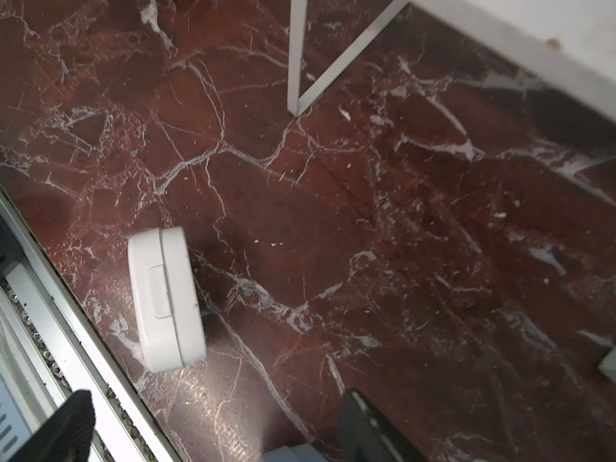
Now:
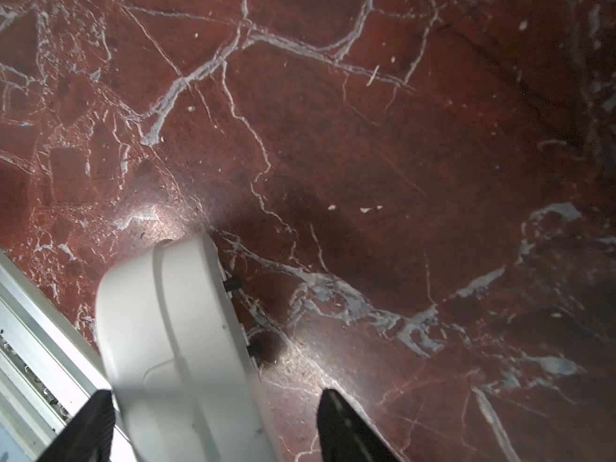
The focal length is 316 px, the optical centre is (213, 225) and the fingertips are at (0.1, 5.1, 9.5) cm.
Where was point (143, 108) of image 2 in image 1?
[158, 174]
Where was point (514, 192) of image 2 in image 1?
[346, 242]
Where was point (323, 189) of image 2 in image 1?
[252, 230]
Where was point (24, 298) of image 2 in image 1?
[49, 281]
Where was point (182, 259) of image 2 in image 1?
[174, 237]
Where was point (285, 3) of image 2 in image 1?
[242, 136]
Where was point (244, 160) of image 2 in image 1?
[211, 210]
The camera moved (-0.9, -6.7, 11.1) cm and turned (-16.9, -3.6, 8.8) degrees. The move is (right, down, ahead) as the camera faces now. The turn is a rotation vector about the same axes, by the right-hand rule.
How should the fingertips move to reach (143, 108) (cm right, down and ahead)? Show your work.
Same point in image 1: (158, 174)
Lens distortion: small
Without the rotation = (158, 174) rotated by (16.9, 3.6, -8.8) degrees = (159, 81)
Shift in y = 81 - 108 = -27 px
Pixels from centre = 81 - 225 = -144 px
Depth = (focal length · move down - pixels from centre · move ahead) / shift = (316 · (-6.7) - (-144) · 11.1) / (-27) = (-2117.2 - (-1598.4)) / (-27) = -518.8 / (-27) = 19.2 cm
Right of the camera ≈ -4.3 cm
Down from the camera ≈ -6.6 cm
From the fingertips = (right, down, depth) - fingertips = (-4.3, -6.6, 19.2) - (0.1, 5.1, 9.5) = (-4.4, -11.7, 9.7) cm
Is that point where the fingertips would close? no
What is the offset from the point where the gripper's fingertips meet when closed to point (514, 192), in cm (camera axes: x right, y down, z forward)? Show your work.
Same point in image 1: (346, 242)
Lens distortion: small
Without the rotation = (346, 242) rotated by (16.9, 3.6, -8.8) degrees = (369, 123)
Shift in x = 369 - 514 = -145 px
Pixels from centre = 369 - 213 = 156 px
Depth = (focal length · move right - pixels from centre · move ahead) / shift = (316 · (-0.9) - 156 · 11.1) / (-145) = (-284.4 - 1731.6) / (-145) = -2016 / (-145) = 13.9 cm
Right of the camera = (x - centre x) · depth / focal length = (514 - 213) · 13.9 / 316 = 13.2 cm
Down from the camera = (y - centre y) · depth / focal length = (192 - 225) · 13.9 / 316 = -1.5 cm
From the fingertips = (right, down, depth) - fingertips = (13.2, -1.5, 13.9) - (0.1, 5.1, 9.5) = (13.1, -6.6, 4.4) cm
Is that point where the fingertips would close? no
